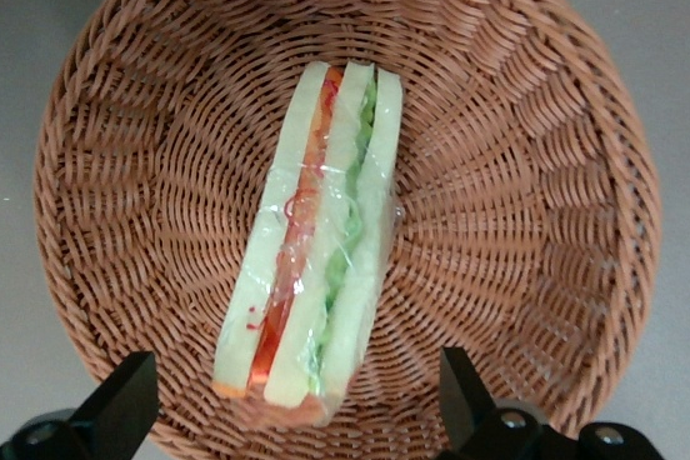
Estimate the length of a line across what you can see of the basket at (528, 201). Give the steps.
Real size ≈ 29.1 cm
Opposite edges: (48, 282), (632, 106)
Size in the image = √((632 - 48)² + (282 - 106)²) = 610 px
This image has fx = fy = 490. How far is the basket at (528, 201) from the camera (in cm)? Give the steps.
Distance from the camera = focal length · real size / size in the image = 490 · 29.1 / 610 = 23.4 cm
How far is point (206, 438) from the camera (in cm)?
26.5
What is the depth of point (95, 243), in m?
0.26
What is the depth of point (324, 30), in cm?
24.5
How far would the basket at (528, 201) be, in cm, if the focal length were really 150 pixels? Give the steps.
Distance from the camera = focal length · real size / size in the image = 150 · 29.1 / 610 = 7.2 cm
